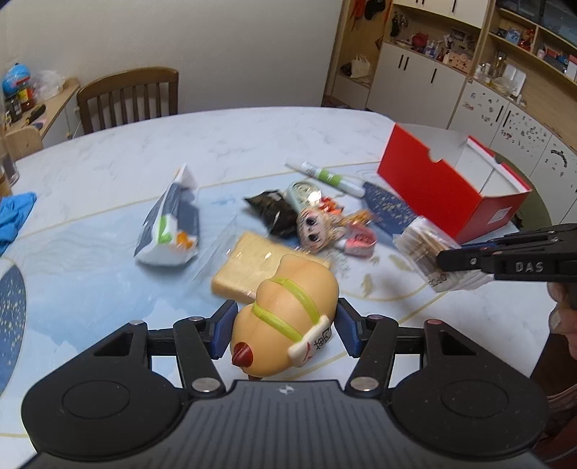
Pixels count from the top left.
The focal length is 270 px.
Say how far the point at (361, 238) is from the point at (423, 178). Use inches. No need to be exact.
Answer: 7 in
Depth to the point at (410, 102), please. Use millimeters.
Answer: 2057 mm
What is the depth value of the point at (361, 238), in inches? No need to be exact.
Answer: 13 in
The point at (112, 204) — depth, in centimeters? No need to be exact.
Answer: 33 cm
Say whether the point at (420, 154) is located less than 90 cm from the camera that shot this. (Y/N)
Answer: Y
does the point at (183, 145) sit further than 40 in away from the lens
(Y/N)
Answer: N
